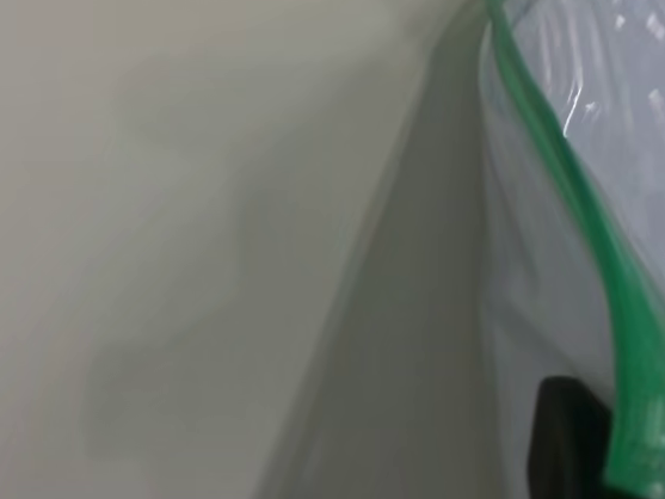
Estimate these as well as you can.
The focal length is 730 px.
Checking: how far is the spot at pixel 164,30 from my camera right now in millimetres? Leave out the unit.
255
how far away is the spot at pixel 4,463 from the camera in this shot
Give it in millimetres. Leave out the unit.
186
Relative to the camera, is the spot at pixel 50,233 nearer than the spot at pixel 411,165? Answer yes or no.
yes
